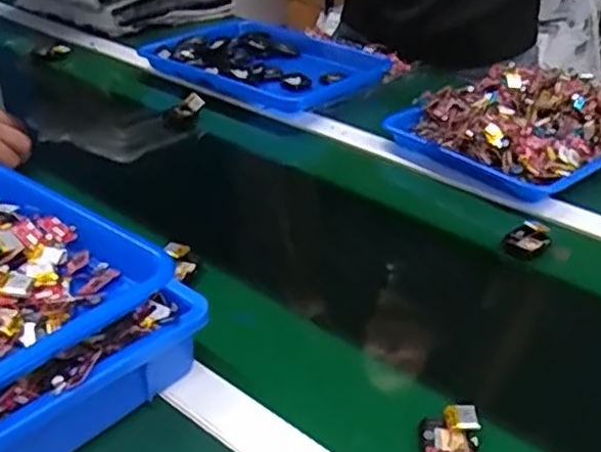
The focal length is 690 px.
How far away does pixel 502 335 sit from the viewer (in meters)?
1.166

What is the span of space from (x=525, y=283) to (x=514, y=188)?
479mm

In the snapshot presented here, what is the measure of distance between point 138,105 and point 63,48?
0.154 m

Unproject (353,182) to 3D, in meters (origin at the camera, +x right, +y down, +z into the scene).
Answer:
(0.067, -0.055, 0.870)

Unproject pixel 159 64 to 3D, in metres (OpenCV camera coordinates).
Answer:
(-0.205, -0.235, 1.023)

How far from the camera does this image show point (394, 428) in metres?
0.468

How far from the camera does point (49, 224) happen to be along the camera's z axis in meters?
0.506

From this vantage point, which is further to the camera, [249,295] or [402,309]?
[402,309]

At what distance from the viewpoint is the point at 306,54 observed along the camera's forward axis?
41.96 inches

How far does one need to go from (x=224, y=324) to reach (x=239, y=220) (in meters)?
0.820

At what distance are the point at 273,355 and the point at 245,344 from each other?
0.024 m

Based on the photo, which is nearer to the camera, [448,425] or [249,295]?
[448,425]

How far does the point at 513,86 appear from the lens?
857 mm

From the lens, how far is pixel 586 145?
779 mm

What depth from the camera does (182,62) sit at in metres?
1.013

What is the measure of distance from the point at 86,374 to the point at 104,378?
0.013 m

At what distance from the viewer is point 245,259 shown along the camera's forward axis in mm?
1362

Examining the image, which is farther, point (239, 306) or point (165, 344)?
point (239, 306)

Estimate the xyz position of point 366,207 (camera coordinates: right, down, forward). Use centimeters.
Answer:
(13.2, -3.8, 137.6)

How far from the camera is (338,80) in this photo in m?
0.945

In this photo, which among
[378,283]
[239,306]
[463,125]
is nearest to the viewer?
[239,306]

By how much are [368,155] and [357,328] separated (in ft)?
2.138

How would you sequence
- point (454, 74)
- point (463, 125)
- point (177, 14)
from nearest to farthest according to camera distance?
point (463, 125) < point (454, 74) < point (177, 14)
